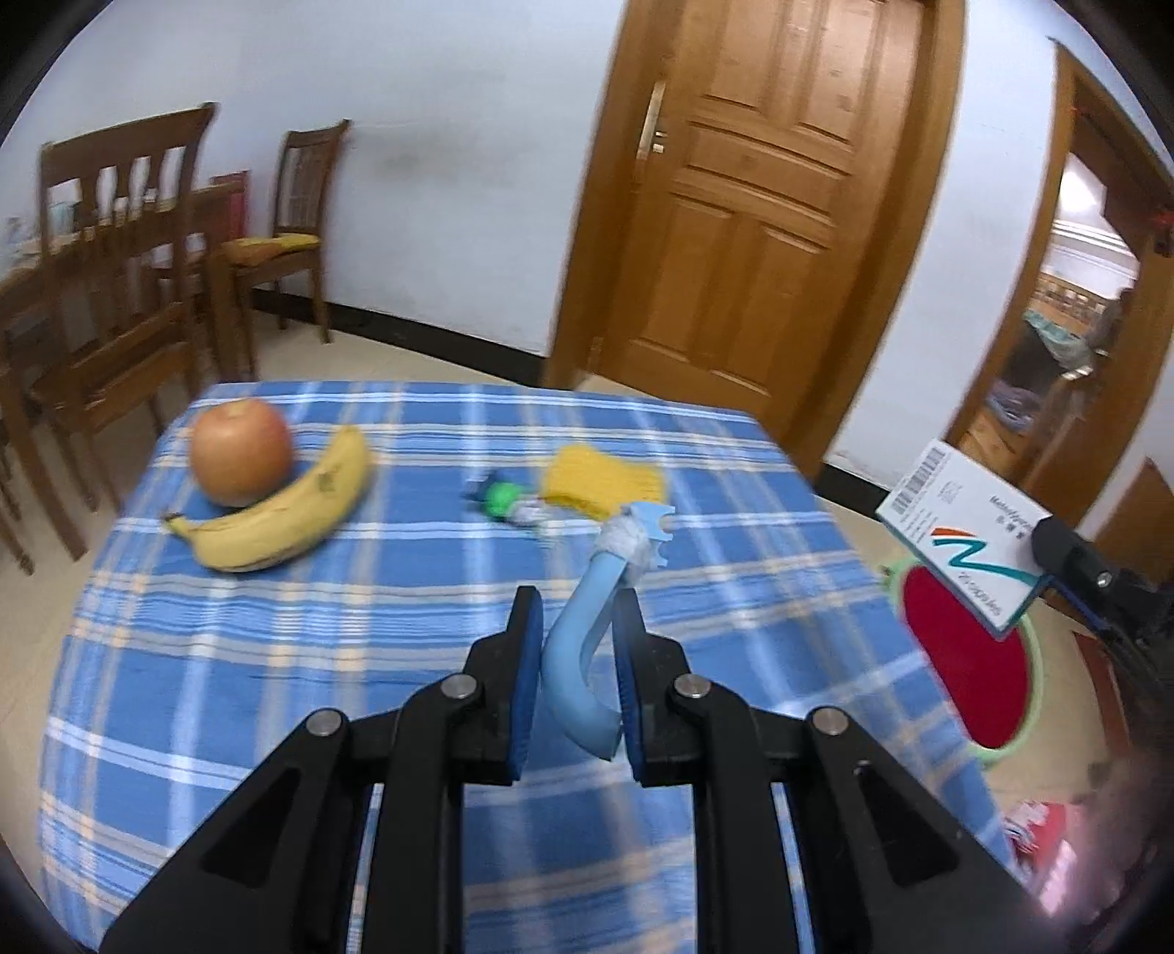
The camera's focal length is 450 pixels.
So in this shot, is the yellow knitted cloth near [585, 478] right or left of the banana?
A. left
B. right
B.
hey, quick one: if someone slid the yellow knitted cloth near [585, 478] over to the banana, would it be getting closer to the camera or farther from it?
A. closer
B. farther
A.
